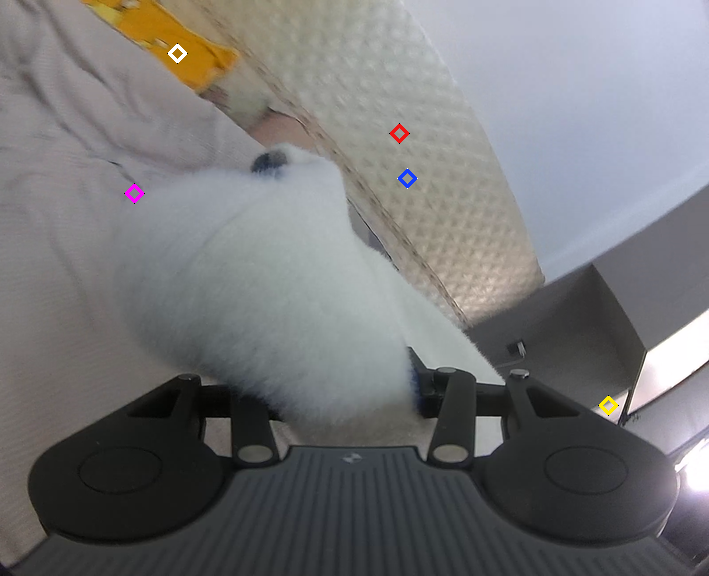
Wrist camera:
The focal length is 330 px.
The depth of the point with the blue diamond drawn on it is 894 mm.
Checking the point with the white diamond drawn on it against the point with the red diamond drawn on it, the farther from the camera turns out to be the point with the red diamond drawn on it.
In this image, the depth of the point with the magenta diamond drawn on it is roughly 401 mm.
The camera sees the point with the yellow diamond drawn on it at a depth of 1049 mm.
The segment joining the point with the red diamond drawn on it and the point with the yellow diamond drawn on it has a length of 1359 mm.
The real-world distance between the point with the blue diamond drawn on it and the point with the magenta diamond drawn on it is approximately 699 mm.
